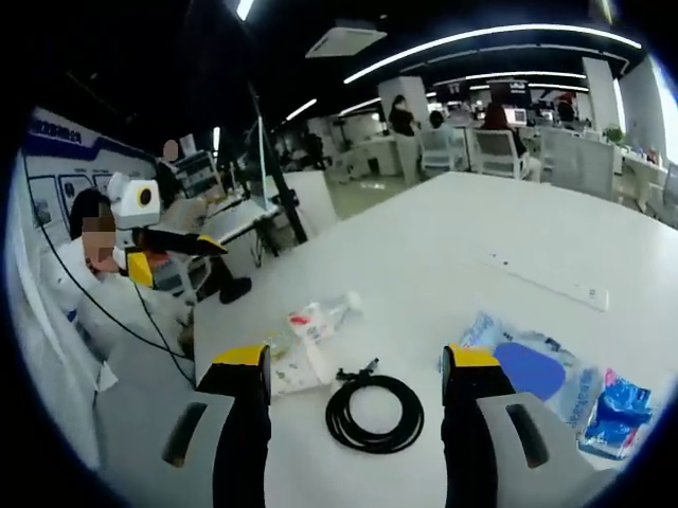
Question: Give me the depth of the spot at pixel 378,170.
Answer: about 14.8 feet

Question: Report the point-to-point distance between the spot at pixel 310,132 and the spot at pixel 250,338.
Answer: about 17.7 feet

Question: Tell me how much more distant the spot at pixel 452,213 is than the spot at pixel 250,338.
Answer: about 0.8 feet

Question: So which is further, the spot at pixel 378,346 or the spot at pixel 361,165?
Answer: the spot at pixel 361,165

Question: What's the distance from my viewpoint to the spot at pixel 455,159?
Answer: about 8.3 feet

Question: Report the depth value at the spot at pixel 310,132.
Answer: about 15.9 feet

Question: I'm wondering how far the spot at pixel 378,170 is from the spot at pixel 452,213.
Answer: about 13.8 feet

